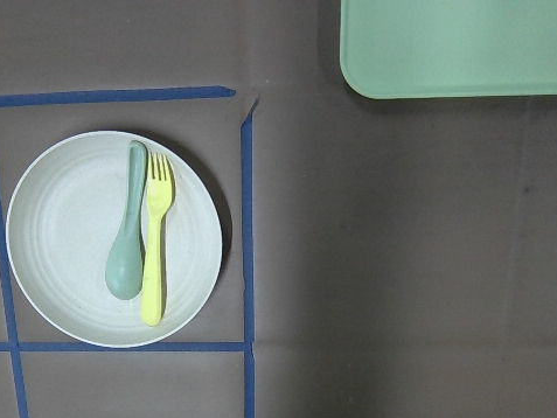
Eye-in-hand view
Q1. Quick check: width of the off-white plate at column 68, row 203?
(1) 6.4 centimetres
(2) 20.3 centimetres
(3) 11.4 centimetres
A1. 2

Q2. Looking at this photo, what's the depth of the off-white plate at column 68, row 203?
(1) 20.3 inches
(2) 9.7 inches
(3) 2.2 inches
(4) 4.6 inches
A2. 1

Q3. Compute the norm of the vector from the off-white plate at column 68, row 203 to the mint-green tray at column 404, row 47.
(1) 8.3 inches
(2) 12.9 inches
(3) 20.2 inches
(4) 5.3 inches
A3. 2

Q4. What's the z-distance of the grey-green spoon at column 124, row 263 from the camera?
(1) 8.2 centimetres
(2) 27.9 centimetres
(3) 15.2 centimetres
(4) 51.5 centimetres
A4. 4

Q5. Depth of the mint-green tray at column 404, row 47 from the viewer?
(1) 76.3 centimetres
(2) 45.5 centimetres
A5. 2

